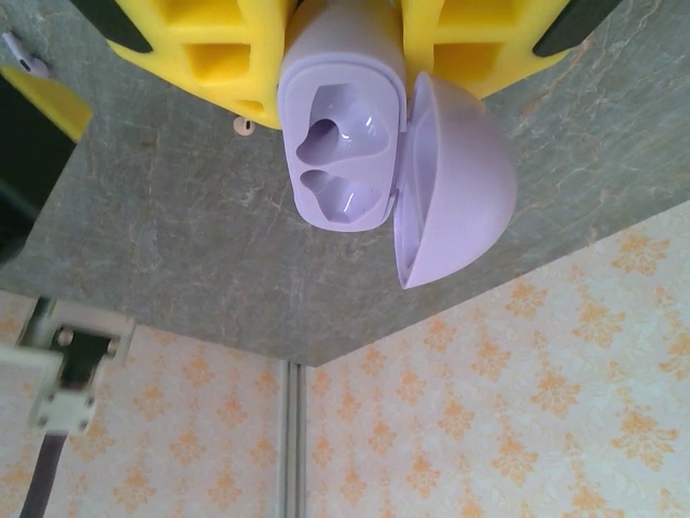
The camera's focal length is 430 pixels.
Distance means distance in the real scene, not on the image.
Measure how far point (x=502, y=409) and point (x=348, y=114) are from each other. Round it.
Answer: Around 55 cm, point to point.
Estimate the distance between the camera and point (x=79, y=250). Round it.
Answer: Estimated at 48 cm.
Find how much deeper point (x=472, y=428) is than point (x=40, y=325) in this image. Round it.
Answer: Close to 39 cm.
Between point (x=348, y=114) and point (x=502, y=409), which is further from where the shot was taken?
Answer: That's point (x=502, y=409).
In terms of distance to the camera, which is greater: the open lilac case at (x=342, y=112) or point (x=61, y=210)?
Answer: Point (x=61, y=210), by depth.
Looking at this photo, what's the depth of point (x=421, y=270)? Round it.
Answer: It's roughly 8 cm from the lens.
